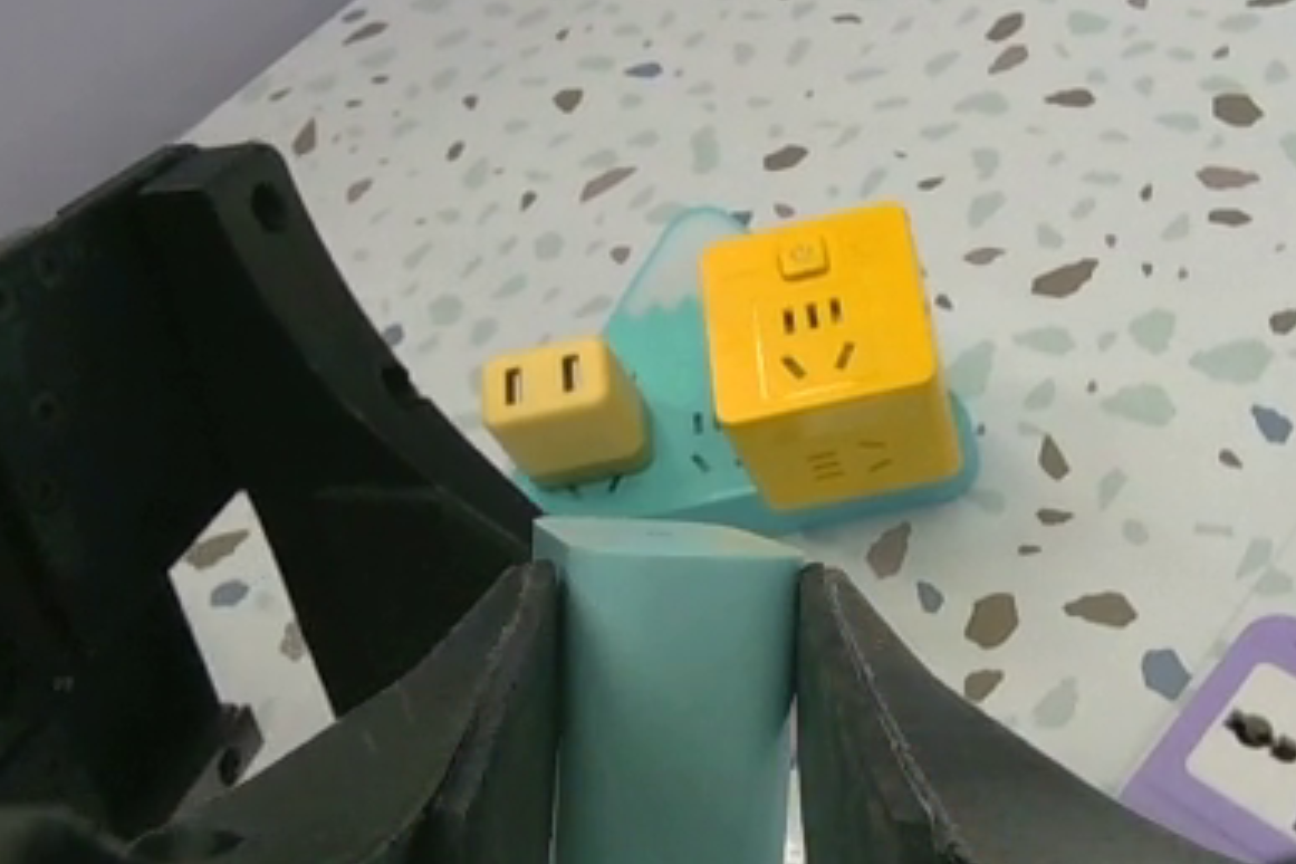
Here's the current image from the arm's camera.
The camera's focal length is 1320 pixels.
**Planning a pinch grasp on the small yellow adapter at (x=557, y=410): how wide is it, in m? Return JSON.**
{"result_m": 0.045}

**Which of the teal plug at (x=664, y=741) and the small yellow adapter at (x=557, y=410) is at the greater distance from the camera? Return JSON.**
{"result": "small yellow adapter"}

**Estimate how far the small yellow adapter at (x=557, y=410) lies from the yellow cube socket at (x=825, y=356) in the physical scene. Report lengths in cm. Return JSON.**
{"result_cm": 8.2}

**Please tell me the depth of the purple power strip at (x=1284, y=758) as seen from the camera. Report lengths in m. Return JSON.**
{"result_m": 0.296}

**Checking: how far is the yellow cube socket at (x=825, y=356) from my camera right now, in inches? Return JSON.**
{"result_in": 13.4}

